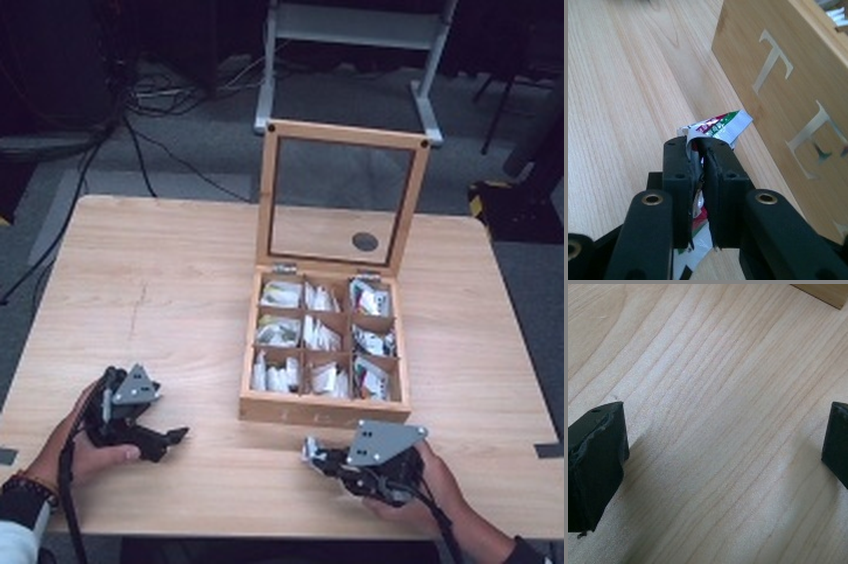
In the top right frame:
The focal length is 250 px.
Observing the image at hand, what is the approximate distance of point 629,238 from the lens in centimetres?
5.3

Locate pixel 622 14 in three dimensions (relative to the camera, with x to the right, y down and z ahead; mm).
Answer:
(-75, -109, 212)

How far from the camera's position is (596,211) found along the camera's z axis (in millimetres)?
129

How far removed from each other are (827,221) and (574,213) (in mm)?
133

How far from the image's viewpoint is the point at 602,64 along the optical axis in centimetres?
18.0

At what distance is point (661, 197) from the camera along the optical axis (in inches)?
2.68

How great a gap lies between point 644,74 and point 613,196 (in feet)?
0.31

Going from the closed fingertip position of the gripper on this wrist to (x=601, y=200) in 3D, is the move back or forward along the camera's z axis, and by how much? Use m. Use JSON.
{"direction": "forward", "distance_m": 0.020}

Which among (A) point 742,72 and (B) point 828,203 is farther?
(A) point 742,72

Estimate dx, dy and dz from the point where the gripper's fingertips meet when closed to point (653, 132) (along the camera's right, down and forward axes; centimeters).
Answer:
(-2.8, -1.3, 4.8)

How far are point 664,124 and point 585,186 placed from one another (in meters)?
0.06

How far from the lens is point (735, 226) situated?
0.260 ft

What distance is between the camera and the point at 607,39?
19.4 cm

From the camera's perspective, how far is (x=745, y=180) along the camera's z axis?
7.7cm

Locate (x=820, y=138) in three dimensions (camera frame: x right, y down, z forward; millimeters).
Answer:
(54, -1, 131)

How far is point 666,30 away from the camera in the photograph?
0.694ft

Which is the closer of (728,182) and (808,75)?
(728,182)

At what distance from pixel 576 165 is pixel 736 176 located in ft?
0.34

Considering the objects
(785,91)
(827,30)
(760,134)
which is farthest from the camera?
(760,134)

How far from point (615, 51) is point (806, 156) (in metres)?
0.15

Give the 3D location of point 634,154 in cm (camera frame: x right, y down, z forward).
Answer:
(-4.4, 0.9, 15.0)

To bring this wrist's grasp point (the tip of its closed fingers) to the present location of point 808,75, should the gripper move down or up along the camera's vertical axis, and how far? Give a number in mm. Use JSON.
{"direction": "up", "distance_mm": 39}

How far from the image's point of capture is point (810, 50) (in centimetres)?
12.3

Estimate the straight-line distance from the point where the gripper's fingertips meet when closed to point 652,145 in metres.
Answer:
0.05

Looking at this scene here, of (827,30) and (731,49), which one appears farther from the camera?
(731,49)

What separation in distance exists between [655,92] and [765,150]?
85 millimetres

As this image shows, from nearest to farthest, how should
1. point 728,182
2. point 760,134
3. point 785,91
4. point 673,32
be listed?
1. point 728,182
2. point 785,91
3. point 760,134
4. point 673,32
